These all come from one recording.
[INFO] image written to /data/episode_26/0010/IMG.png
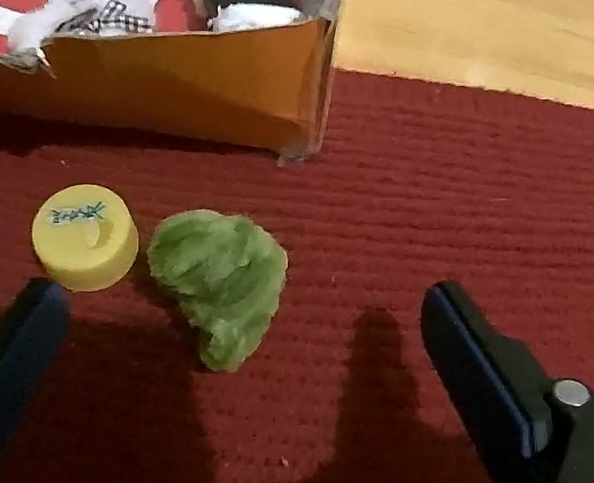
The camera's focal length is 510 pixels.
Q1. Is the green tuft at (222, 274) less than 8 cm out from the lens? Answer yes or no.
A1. No

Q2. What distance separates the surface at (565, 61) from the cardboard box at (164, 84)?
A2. Roughly 20.4 cm in a straight line.

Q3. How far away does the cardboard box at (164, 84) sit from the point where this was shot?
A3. Estimated at 12.9 cm.

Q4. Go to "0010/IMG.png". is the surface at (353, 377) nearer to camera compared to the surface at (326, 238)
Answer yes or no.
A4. Yes

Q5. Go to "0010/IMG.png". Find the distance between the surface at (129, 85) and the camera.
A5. About 12.8 cm.

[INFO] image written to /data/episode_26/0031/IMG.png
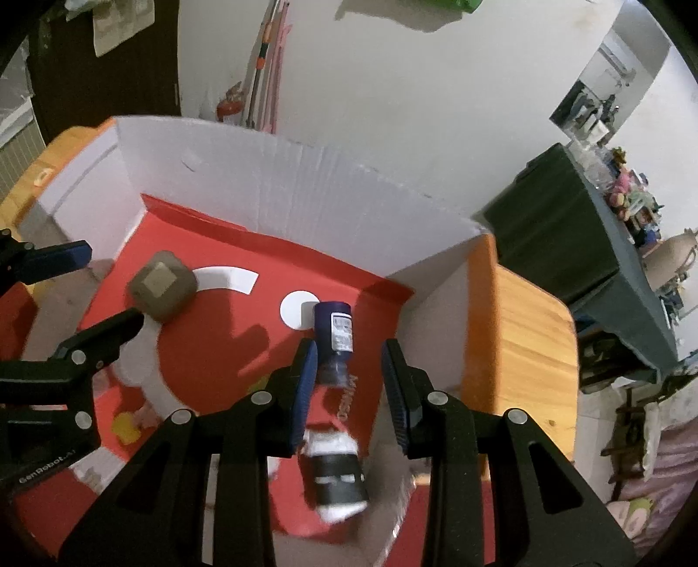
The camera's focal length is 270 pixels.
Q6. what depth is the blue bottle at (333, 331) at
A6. Close to 17.4 cm.

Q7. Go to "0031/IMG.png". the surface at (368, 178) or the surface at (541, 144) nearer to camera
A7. Should be the surface at (368, 178).

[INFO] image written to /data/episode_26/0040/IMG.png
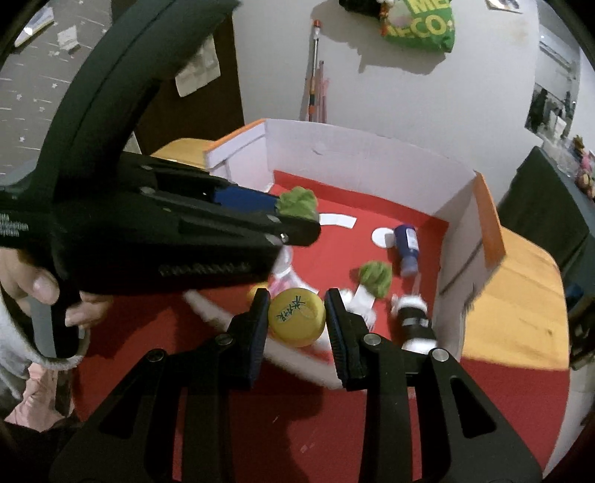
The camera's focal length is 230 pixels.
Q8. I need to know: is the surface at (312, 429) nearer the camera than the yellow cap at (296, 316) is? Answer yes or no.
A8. No

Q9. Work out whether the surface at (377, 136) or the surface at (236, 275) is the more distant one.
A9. The surface at (377, 136) is deeper.

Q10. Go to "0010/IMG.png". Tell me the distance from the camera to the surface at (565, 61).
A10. Approximately 22.4 cm.

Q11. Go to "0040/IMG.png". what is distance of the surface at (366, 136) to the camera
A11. The camera is 23.6 cm from the surface at (366, 136).

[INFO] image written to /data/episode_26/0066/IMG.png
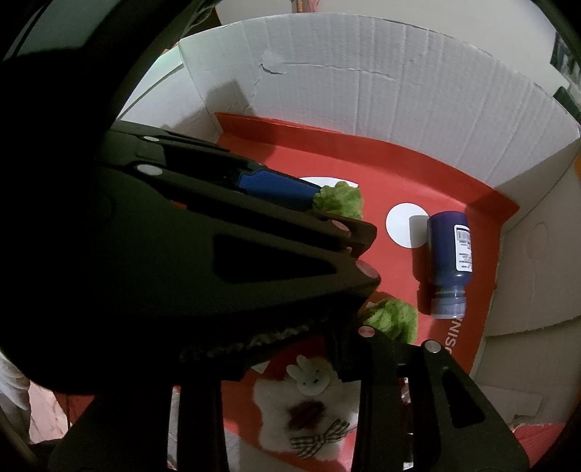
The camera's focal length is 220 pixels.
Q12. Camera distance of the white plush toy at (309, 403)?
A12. Roughly 8.7 cm.

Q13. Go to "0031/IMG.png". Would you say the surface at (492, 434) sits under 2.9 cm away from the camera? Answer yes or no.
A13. No

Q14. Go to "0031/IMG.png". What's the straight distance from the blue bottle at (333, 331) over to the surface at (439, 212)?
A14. roughly 9.9 cm

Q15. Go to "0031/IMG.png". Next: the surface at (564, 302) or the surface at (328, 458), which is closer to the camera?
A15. The surface at (328, 458) is nearer the lens.

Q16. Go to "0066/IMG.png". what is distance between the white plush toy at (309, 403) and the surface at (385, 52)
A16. Best guess: 18.1 cm.

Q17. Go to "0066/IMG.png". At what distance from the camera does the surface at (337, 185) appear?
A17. About 13.2 cm.

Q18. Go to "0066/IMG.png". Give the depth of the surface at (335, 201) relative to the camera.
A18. Estimated at 12.3 cm.

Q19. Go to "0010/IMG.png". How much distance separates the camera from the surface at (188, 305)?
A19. Its depth is about 12.1 cm.

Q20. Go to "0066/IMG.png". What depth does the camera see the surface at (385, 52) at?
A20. Roughly 7.9 cm from the viewpoint.

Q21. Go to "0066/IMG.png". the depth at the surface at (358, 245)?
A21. Close to 10.5 cm.

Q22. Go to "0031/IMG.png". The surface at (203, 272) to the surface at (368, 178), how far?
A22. That's roughly 14.9 cm.

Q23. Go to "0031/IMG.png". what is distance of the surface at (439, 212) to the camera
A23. Looks like 14.2 cm.

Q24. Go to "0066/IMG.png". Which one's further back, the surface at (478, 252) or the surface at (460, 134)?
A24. The more distant is the surface at (478, 252).

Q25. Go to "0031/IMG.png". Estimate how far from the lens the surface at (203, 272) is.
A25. Approximately 19.7 cm.

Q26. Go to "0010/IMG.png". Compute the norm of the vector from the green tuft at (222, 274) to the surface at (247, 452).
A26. Around 4.6 cm, point to point.

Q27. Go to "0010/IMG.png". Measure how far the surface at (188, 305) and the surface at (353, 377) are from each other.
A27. Approximately 4.7 cm.

